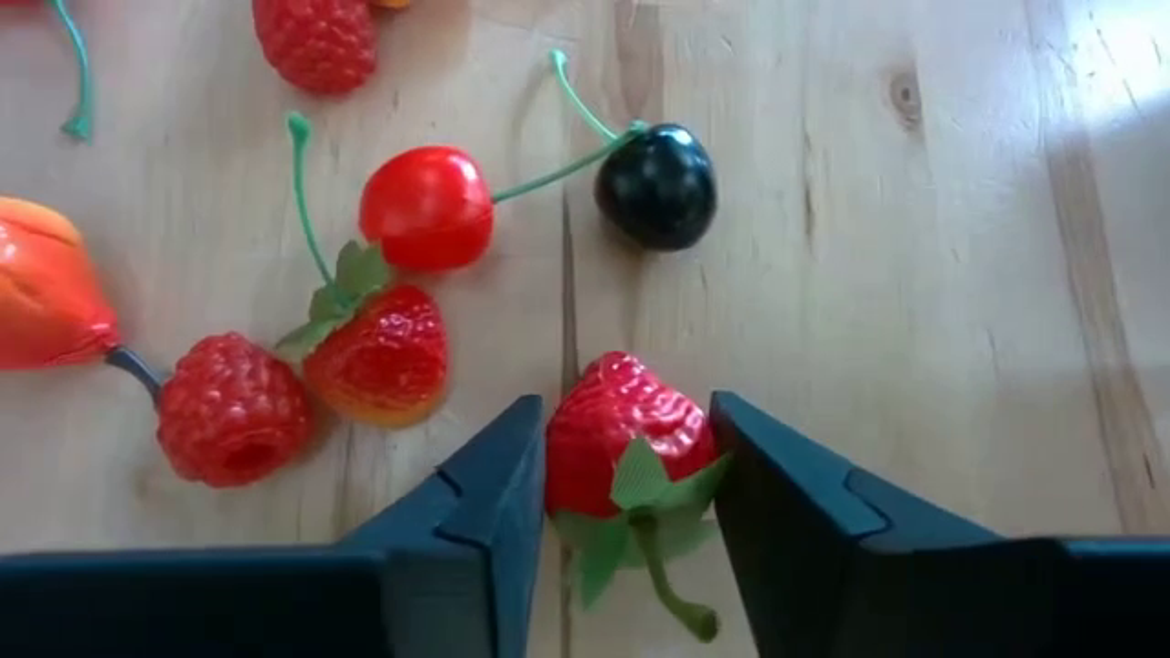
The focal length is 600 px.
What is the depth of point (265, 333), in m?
0.12
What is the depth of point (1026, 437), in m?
0.13
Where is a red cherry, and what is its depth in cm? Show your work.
Location: (425, 207)
Edge pixels: (361, 210), (492, 210)
Apparent size = 492 - 361 = 131 px
Real size: about 2.4 cm
Depth = focal length * real size / apparent size = 600 * 2.4 / 131 = 11.0 cm
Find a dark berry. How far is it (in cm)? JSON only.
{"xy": [653, 183], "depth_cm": 11.3}
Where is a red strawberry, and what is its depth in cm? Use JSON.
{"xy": [627, 430], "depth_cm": 9.8}
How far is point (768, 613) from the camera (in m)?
0.08
